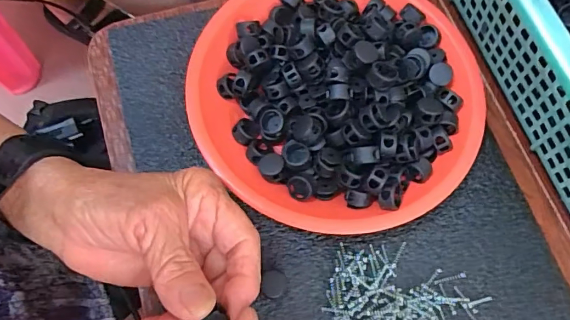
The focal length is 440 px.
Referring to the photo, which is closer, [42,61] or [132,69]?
[132,69]

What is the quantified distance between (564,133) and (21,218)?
1.061ft

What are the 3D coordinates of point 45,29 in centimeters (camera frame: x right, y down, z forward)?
(-48.8, -26.5, 89.7)

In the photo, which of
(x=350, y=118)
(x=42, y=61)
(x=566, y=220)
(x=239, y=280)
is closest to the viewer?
(x=239, y=280)

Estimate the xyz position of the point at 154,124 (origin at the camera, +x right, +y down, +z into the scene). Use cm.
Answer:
(-9.1, -2.5, 30.6)

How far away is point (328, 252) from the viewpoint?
0.921 ft

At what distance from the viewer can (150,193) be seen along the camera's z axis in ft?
0.722

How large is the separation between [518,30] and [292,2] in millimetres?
152

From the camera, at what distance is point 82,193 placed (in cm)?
22.2

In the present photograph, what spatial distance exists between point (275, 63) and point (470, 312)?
20.4cm

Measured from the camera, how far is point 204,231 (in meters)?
0.236

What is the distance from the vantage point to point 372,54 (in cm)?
28.4

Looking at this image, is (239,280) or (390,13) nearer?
(239,280)

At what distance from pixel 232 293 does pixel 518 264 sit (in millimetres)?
191

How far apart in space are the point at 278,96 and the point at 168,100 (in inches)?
3.20

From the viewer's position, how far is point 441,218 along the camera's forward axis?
29.2cm

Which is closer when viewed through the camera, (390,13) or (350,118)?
(350,118)

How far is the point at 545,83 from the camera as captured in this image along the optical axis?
272mm

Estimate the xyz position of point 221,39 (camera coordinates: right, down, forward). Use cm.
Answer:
(-4.5, -8.5, 30.8)

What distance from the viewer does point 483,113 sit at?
0.302 m

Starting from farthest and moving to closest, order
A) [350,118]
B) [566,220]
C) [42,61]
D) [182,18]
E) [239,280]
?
[42,61], [182,18], [566,220], [350,118], [239,280]

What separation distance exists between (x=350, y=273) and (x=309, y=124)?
9.7cm

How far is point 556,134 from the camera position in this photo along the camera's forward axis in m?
0.279
